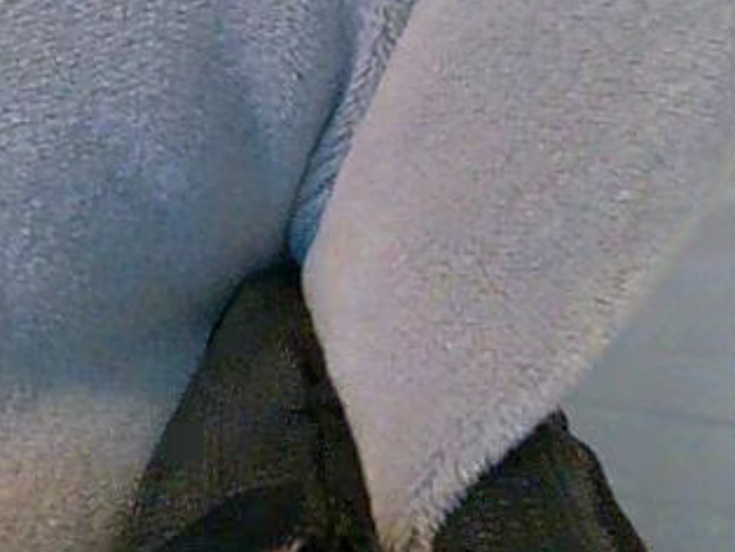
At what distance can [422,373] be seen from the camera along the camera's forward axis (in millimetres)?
68

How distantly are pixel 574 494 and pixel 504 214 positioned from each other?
20mm

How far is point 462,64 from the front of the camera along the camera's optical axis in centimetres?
7.4

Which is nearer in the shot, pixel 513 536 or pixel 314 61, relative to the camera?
pixel 513 536

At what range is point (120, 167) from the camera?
79 millimetres

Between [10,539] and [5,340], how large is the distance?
0.051 ft

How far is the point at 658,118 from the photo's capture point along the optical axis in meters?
0.068

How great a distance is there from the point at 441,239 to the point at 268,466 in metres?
0.021

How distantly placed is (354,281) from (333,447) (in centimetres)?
1.5

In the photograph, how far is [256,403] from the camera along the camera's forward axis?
0.069 meters

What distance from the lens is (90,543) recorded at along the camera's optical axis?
0.071 m

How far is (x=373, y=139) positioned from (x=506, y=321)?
0.021m

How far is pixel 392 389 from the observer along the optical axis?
0.226 feet

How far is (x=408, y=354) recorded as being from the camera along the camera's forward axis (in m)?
0.070

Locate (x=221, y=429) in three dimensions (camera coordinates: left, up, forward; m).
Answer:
(0.011, -0.011, 0.068)

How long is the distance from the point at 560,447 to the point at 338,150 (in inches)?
1.34

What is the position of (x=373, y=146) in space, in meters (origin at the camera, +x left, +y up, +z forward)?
(0.000, 0.011, 0.079)

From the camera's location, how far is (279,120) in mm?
85

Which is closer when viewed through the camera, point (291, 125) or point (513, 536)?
point (513, 536)

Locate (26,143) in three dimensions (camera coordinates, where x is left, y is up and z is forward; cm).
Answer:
(2.8, 1.1, 7.6)
